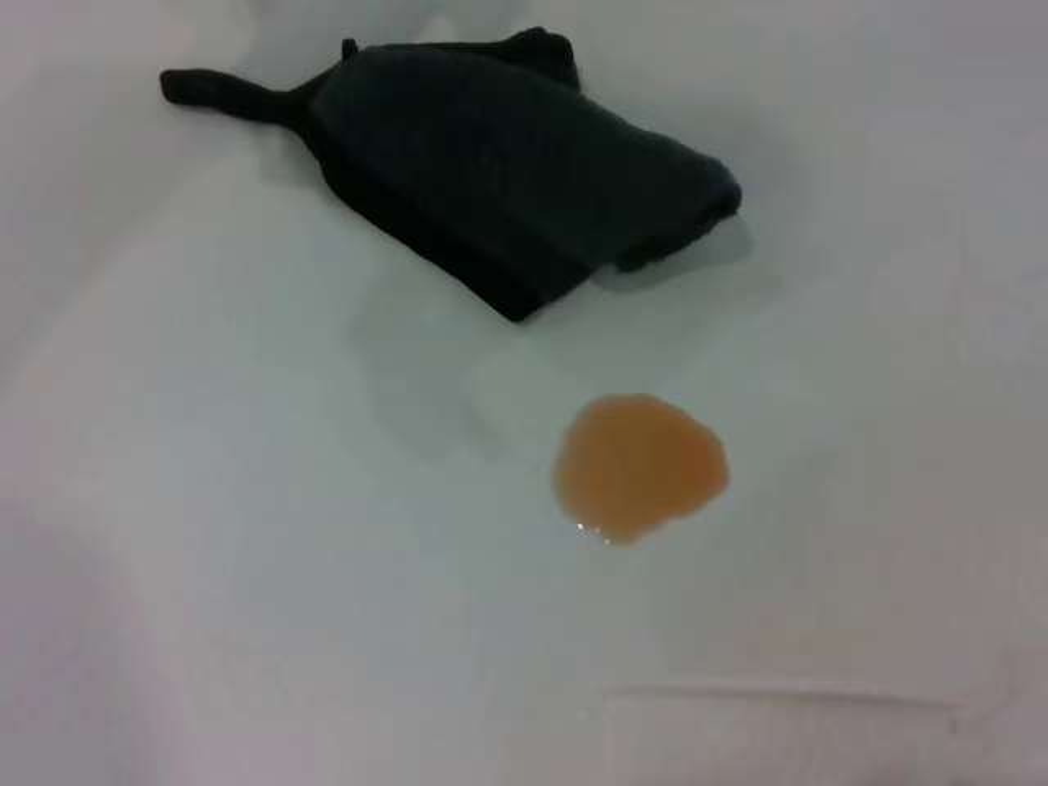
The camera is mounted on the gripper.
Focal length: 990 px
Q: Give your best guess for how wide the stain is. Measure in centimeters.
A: 4.3 cm
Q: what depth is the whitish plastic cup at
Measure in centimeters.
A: 23.3 cm
